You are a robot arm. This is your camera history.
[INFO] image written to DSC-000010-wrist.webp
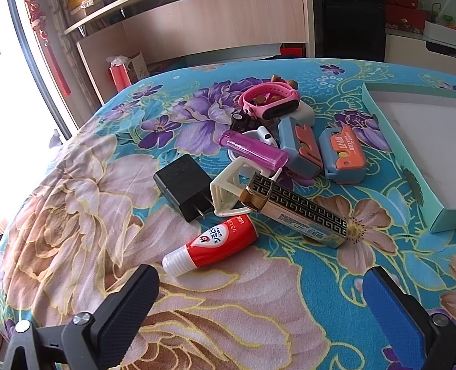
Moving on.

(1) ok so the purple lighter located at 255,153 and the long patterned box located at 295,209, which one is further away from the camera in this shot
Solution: The purple lighter.
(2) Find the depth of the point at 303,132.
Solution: Around 233 millimetres.
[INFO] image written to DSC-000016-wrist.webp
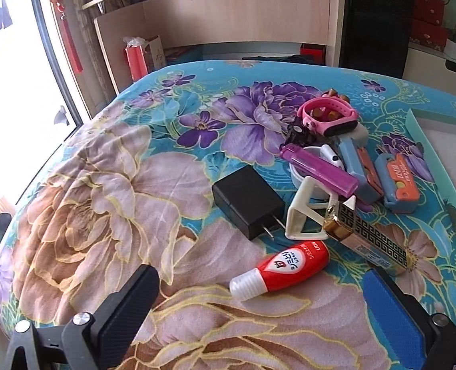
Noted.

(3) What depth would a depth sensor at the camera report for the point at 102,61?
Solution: Around 1194 millimetres.
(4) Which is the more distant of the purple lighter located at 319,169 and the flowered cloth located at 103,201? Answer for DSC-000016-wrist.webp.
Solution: The flowered cloth.
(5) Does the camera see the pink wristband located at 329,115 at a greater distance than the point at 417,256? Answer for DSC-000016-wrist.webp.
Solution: Yes.
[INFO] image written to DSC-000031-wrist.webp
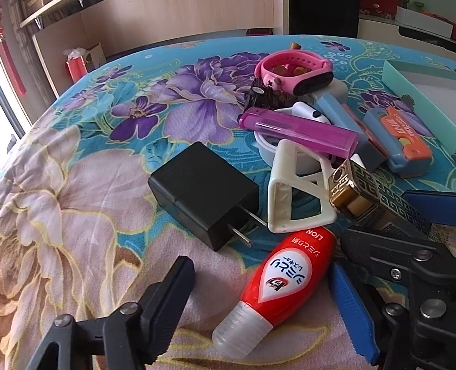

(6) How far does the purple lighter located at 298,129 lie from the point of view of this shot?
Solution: Around 143 millimetres.
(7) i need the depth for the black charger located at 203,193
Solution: Around 126 millimetres.
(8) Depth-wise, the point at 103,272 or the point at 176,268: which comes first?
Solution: The point at 176,268.
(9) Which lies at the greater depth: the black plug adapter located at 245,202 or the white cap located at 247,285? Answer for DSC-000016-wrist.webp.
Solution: The black plug adapter.
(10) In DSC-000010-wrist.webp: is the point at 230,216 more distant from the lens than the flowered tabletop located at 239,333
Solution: Yes.
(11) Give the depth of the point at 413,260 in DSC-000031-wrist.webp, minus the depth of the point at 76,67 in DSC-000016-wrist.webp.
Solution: -1029 millimetres.
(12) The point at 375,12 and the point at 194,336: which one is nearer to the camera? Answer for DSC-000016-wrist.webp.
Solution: The point at 194,336.
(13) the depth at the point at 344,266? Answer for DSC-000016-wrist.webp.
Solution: Around 168 millimetres.
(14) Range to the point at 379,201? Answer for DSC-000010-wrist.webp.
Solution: Around 182 millimetres.
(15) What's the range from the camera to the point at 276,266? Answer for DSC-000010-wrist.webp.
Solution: Around 165 millimetres.
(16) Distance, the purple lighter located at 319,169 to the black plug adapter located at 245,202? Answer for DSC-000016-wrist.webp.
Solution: Around 72 millimetres.
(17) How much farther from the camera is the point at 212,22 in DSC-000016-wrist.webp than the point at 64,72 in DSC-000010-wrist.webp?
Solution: 187 millimetres.
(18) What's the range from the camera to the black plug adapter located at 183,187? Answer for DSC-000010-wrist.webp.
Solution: Around 209 millimetres.
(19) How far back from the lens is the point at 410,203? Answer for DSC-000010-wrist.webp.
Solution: Around 172 millimetres.
